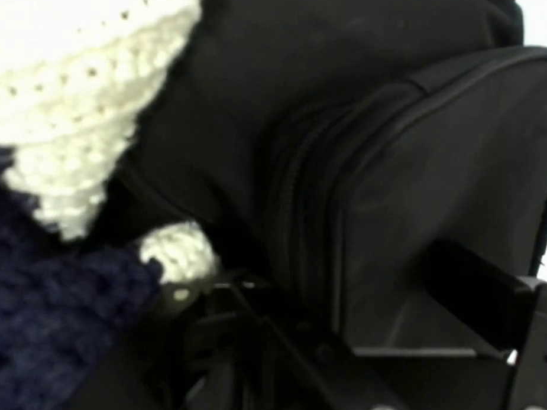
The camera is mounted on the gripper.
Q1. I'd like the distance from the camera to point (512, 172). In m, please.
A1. 0.154 metres

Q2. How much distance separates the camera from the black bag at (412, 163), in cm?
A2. 12.6 centimetres

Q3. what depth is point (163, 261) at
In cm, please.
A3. 11.9 centimetres

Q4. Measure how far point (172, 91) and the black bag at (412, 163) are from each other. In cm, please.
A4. 7.1 centimetres

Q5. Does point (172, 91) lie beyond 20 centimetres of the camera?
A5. No

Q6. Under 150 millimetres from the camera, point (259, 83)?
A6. Yes

